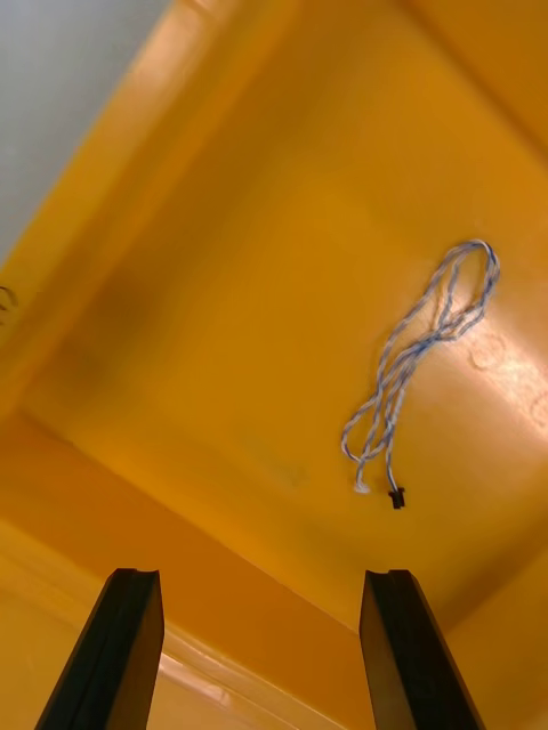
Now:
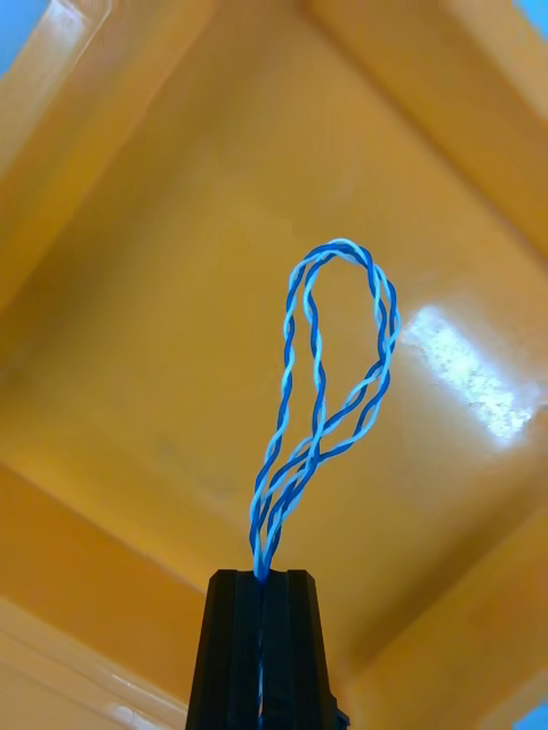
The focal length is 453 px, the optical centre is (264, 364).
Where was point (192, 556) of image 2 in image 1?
[264, 541]
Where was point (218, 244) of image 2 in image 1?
[299, 234]
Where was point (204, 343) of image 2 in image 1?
[283, 333]
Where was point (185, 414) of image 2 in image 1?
[262, 403]
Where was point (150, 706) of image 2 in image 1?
[239, 685]
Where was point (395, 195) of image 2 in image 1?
[478, 181]
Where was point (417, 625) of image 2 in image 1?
[484, 609]
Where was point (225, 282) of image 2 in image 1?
[305, 272]
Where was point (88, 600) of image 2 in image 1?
[175, 584]
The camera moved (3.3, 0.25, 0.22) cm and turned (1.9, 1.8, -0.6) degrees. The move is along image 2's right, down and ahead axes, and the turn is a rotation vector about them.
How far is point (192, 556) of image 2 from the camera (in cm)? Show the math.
Match in image 1: (264, 541)
Lens distortion: small
Corrected for the turn = (264, 541) rotated by (-1.9, -1.8, 0.6) degrees = (248, 559)
Disparity in x = 248 − 192 = 56 px
Pixels from centre = 248 − 264 = -16 px
Depth = (focal length × move right − pixels from centre × move ahead) ÷ disparity = (453 × 3.3 − (-16) × 0.22) ÷ 56 = (1494.9 − (-3.52)) ÷ 56 = 1498.42 ÷ 56 = 26.8 cm
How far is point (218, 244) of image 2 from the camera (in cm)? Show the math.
Match in image 1: (299, 234)
Lens distortion: small
Corrected for the turn = (299, 234) rotated by (-1.9, -1.8, 0.6) degrees = (286, 251)
Disparity in x = 286 − 218 = 68 px
Pixels from centre = 286 − 264 = 22 px
Depth = (focal length × move right − pixels from centre × move ahead) ÷ disparity = (453 × 3.3 − 22 × 0.22) ÷ 68 = (1494.9 − 4.84) ÷ 68 = 1490.06 ÷ 68 = 21.9 cm
